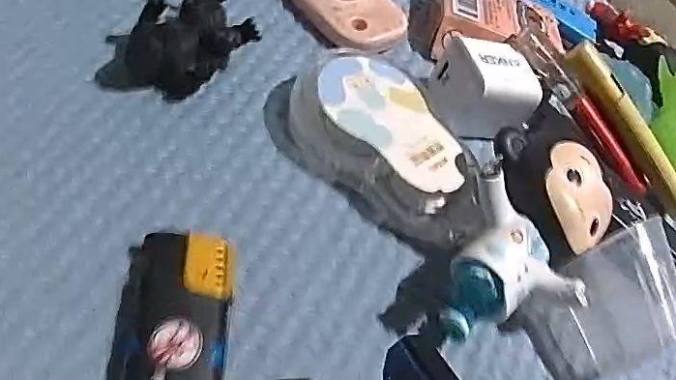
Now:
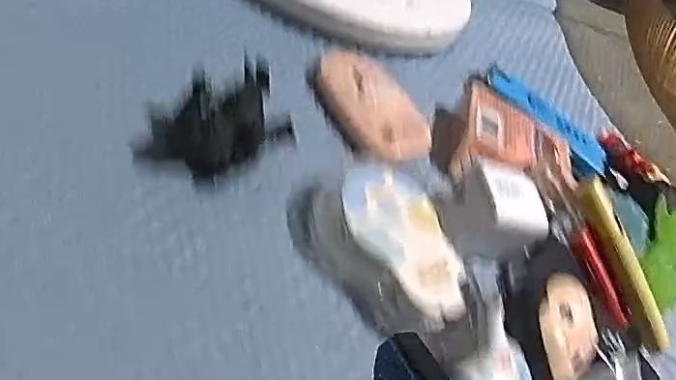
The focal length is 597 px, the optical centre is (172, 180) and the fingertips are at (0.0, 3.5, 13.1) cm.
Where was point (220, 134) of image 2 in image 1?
[186, 42]
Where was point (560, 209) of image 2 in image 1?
[554, 78]
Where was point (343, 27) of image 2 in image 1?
out of view
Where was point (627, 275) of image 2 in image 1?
[635, 138]
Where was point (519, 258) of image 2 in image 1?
[517, 130]
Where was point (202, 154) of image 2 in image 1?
[169, 72]
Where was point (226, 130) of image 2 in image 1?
[191, 36]
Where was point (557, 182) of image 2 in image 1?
[547, 50]
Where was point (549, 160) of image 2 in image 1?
[535, 30]
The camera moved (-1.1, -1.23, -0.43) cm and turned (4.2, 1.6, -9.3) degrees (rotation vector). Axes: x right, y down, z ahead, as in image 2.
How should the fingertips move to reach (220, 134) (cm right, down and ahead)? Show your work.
Same point in image 1: (186, 42)
Lens distortion: small
Corrected for the turn = (186, 42) rotated by (-4.2, -1.6, 9.3) degrees = (188, 90)
Parallax in y = 90 − 134 = -44 px
Pixels from centre = 90 − 180 = -90 px
Depth = (focal length × move down − pixels from centre × move ahead) ÷ parallax = (597 × (-1.23) − (-90) × (-0.43)) ÷ (-44) = (-734.31 − 38.7) ÷ (-44) = -773.01 ÷ (-44) = 17.6 cm
Right of the camera = (x − centre x) × depth ÷ focal length = (220 − 172) × 17.6 ÷ 597 = 1.4 cm
Down from the camera = (y − centre y) × depth ÷ focal length = (134 − 180) × 17.6 ÷ 597 = -1.4 cm
From the fingertips = (right, down, depth) − fingertips = (1.4, -1.4, 17.6) − (0.0, 3.5, 13.1) = (1.4, -4.9, 4.5) cm
Is that point where the fingertips would close? no
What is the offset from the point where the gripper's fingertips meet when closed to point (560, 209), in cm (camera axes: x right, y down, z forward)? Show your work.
Same point in image 1: (554, 78)
Lens distortion: too large to triangulate
Estimated depth ≈ 18.8 cm
Right of the camera ≈ 14.4 cm
Down from the camera ≈ 1.1 cm
From the fingertips = (right, down, depth) − fingertips = (14.4, 1.1, 18.8) − (0.0, 3.5, 13.1) = (14.4, -2.4, 5.7) cm
Is that point where the fingertips would close? no
